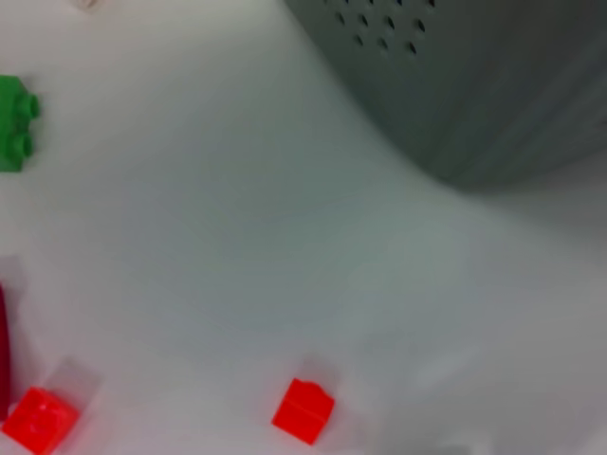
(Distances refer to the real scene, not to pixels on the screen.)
<question>Pixel (210,91) and pixel (494,347): distance?</question>
<answer>~145 mm</answer>
<question>What is the depth value of pixel (159,372)?</question>
<answer>~195 mm</answer>
<question>For this photo, is pixel (513,343) or pixel (535,96) closer to the camera?</question>
<answer>Pixel (535,96)</answer>
<question>quick q: pixel (442,59) farther from cam than pixel (210,91)? Reply YES or NO.</question>
<answer>NO</answer>
<question>Give the depth of pixel (109,285) relative to the camera.</question>
<answer>~203 mm</answer>
<question>what depth is pixel (494,347) at</question>
<answer>~203 mm</answer>
